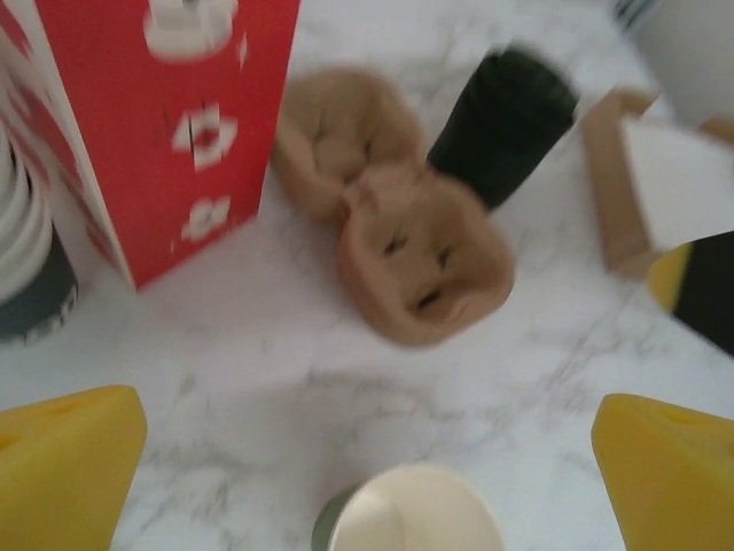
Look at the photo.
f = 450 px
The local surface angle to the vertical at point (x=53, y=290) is 5°.
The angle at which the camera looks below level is 61°.
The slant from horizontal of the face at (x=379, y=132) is 75°.
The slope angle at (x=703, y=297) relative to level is 77°.
